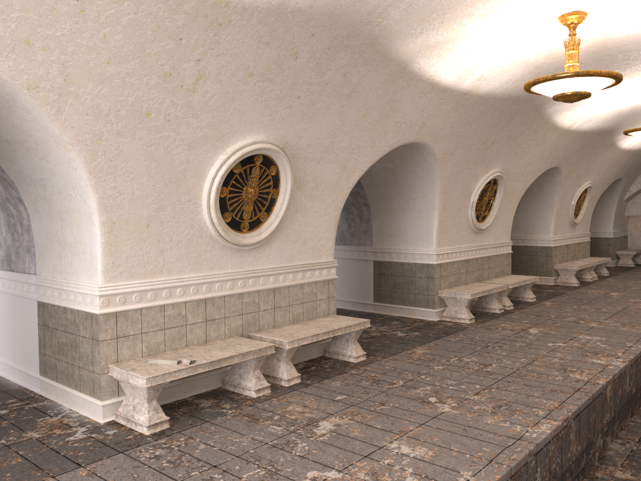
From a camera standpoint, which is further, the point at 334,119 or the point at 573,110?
the point at 573,110

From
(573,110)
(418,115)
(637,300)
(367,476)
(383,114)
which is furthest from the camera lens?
(637,300)

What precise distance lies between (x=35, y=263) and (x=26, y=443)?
1.95 metres

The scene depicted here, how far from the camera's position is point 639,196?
1926cm

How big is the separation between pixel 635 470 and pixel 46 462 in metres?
5.94

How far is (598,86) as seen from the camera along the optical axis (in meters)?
5.98

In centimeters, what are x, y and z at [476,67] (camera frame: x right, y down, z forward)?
(199, -221, 710)

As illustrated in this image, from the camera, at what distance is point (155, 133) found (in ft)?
16.1

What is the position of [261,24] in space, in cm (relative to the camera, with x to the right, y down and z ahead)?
(-51, -185, 476)

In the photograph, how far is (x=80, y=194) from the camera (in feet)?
15.8

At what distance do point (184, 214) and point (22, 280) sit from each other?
2.02m

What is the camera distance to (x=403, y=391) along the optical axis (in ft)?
18.8

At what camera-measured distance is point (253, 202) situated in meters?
6.08

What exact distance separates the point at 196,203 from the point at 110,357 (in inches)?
65.0

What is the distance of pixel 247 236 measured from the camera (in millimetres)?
6077

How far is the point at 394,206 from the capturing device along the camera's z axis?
9.84 metres

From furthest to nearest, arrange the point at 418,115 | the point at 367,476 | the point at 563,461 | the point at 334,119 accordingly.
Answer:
the point at 418,115
the point at 334,119
the point at 563,461
the point at 367,476

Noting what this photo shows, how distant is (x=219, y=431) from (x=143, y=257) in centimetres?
173

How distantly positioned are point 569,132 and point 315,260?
707cm

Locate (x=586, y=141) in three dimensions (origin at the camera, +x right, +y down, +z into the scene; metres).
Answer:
(5.95, -2.21, 12.39)

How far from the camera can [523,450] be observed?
4277 mm

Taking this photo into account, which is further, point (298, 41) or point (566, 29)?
point (566, 29)

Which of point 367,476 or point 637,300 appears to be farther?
point 637,300
